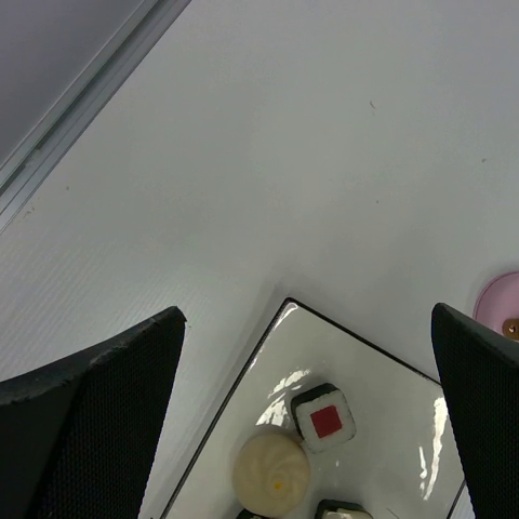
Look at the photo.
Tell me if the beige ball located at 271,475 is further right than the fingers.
No.
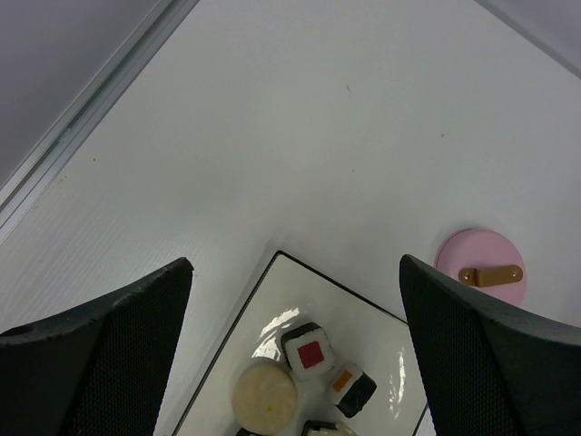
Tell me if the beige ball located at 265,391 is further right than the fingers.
No.
